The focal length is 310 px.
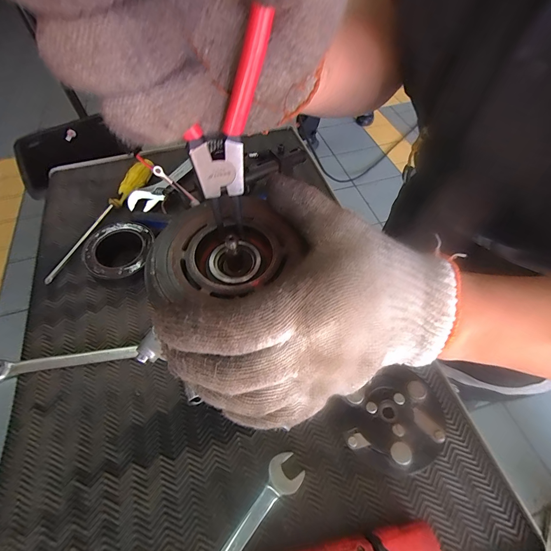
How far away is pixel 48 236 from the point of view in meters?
0.468

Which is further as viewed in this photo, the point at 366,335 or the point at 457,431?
the point at 457,431

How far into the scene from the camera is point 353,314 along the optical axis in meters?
0.159

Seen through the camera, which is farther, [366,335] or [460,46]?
[460,46]

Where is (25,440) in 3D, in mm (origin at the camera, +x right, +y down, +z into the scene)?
(-248, 164, 312)

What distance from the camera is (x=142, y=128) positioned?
0.126 metres

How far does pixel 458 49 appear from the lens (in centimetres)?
19.3

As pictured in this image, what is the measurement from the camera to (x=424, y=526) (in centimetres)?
25.3

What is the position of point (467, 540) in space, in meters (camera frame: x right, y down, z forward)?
(0.163, 0.224, 0.267)

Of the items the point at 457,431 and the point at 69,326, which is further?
the point at 69,326

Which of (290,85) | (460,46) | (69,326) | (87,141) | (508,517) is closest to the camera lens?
(290,85)

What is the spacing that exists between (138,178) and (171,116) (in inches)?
17.68

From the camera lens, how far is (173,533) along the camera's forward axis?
0.874 feet

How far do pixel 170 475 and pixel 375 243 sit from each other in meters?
0.278

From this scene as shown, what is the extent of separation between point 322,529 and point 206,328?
0.243m

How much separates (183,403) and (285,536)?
15.3 cm

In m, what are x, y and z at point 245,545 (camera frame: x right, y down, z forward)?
(-0.025, 0.225, 0.262)

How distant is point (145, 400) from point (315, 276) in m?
0.272

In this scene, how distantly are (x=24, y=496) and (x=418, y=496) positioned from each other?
35.2cm

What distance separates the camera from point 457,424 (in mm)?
314

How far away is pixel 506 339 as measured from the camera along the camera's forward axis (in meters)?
0.178

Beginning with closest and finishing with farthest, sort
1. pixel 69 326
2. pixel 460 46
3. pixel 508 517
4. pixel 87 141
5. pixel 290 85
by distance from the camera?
pixel 290 85 → pixel 460 46 → pixel 508 517 → pixel 69 326 → pixel 87 141

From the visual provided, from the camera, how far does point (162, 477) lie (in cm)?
29.0
